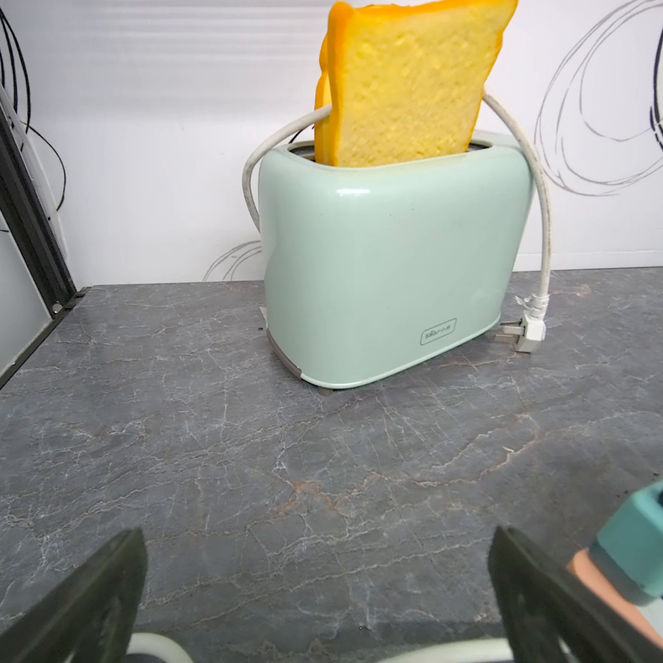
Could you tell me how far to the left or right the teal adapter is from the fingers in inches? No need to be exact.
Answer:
5 right
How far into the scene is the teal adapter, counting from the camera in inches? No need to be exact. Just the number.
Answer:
6
